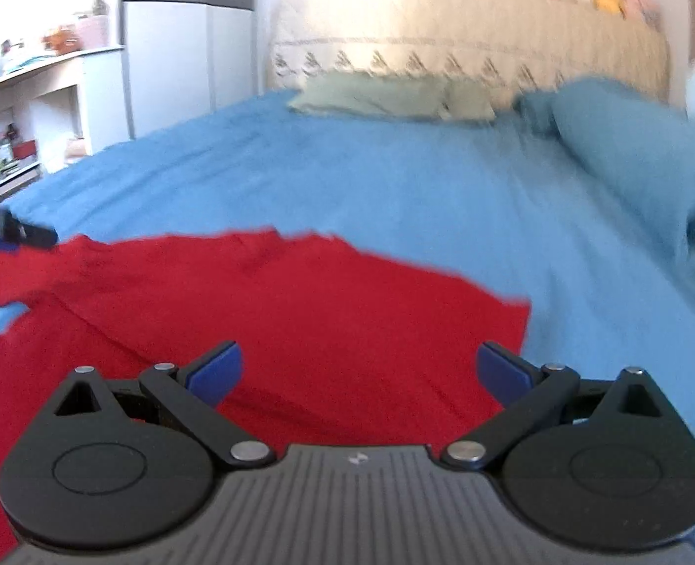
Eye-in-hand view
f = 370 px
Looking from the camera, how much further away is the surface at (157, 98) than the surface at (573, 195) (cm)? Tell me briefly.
Approximately 62.1 cm.

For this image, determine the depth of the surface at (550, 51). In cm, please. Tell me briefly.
Somewhere near 106.9 cm.

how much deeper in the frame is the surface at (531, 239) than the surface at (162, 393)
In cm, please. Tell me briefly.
30.3 cm, approximately.

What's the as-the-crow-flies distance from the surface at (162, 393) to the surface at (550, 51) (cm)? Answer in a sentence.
I get 160.0 cm.

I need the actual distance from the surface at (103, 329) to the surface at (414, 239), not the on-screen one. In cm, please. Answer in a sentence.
It's about 31.2 cm.

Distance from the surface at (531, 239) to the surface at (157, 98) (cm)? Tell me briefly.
Roughly 133.6 cm.

